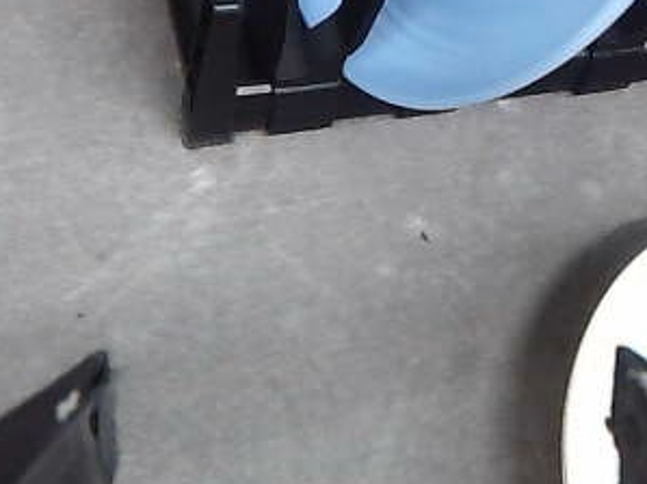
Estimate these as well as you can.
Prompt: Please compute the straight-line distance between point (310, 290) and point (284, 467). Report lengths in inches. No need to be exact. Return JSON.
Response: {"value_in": 2}

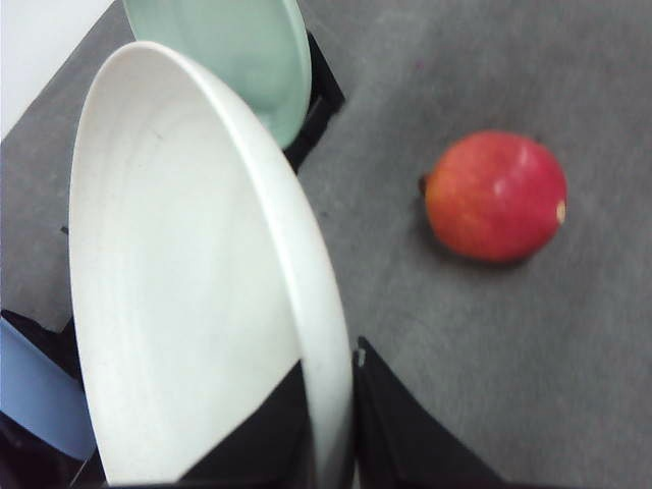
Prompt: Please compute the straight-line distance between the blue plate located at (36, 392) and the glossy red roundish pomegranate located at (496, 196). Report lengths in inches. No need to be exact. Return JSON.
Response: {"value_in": 14}

